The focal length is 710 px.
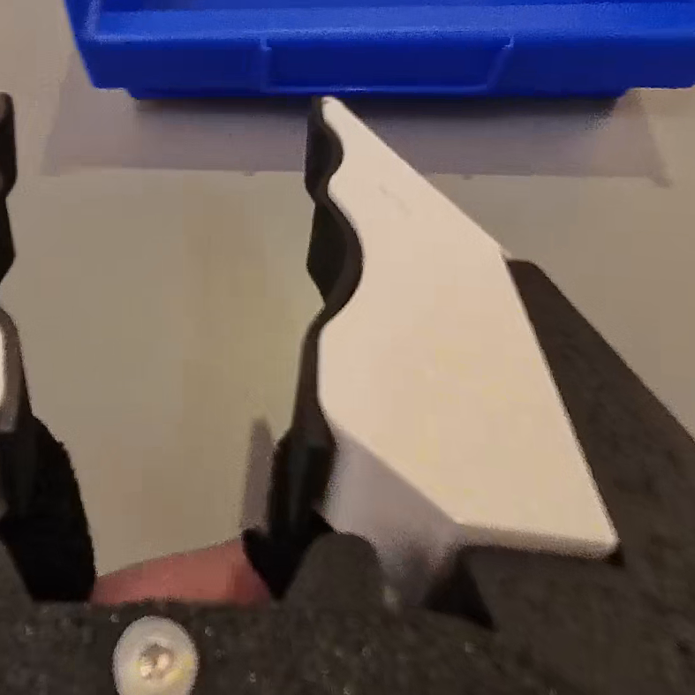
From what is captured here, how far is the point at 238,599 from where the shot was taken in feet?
0.649

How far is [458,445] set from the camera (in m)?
0.078

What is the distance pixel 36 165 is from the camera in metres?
0.245

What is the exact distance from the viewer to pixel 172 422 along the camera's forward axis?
0.713ft

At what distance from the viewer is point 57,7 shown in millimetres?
278

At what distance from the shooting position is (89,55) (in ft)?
0.704

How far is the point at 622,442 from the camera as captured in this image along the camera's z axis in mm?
82

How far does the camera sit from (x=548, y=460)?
0.258 ft

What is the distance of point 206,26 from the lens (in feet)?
0.701
